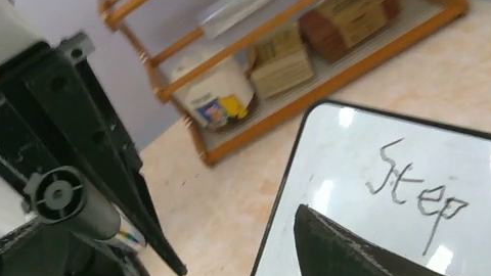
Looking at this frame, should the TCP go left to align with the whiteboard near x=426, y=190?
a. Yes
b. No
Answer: b.
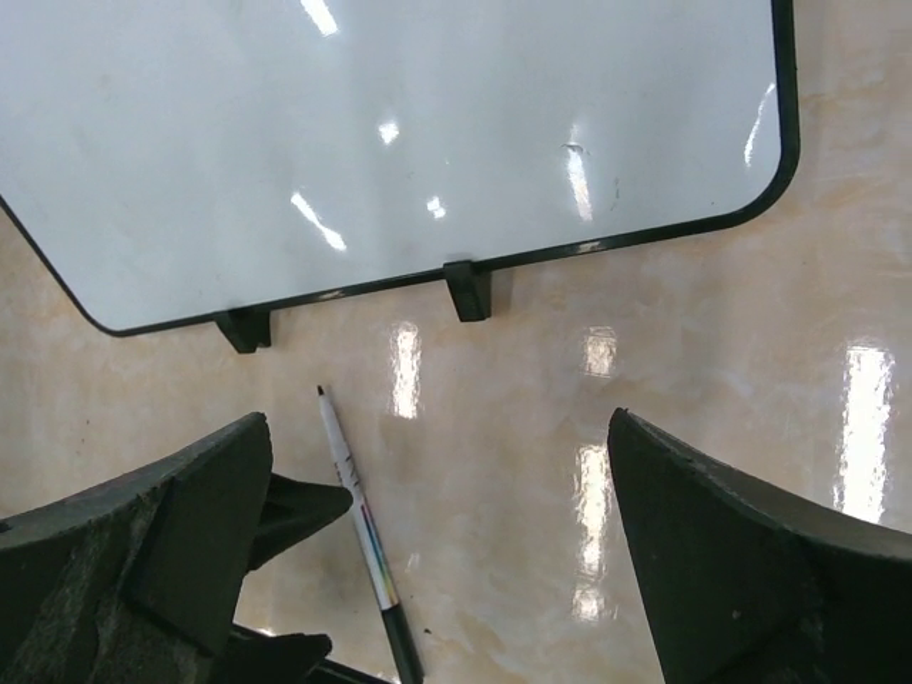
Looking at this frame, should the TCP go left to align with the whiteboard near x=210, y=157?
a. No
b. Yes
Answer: b.
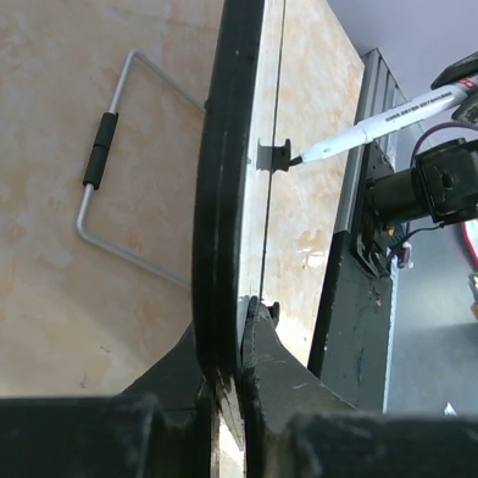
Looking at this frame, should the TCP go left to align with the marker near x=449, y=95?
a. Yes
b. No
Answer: b.
